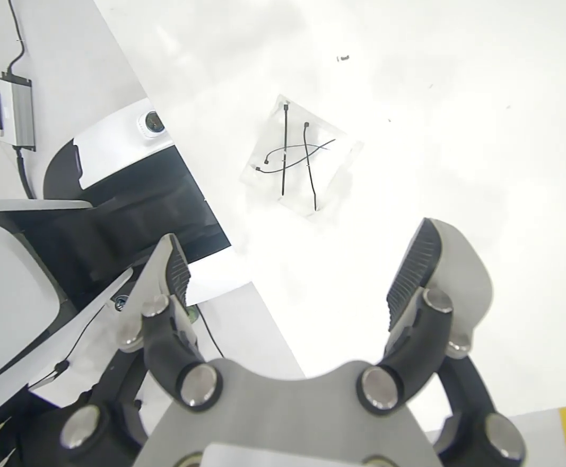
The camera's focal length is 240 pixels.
Q: Work out whether the surface at (48,173) or the surface at (34,342) is the more distant one.
A: The surface at (48,173)
Q: Quick one: the surface at (348,190) or the surface at (76,429), which is farther out from the camera?
A: The surface at (348,190)
Q: Give me the range from the camera to the surface at (358,31). Answer in millimetres.
A: 215 mm
Q: Which object has the greater depth, the surface at (522,405) or the surface at (490,74)?
A: The surface at (522,405)
Q: distance the surface at (348,190) and the surface at (48,173)
Answer in millimetres.
A: 883 mm
Q: how far is it the surface at (76,429) to the surface at (522,405)
Answer in millimetres.
A: 495 mm
Q: what is distance between the surface at (490,74) and the surface at (34,342)
Answer in millimetres.
A: 595 mm
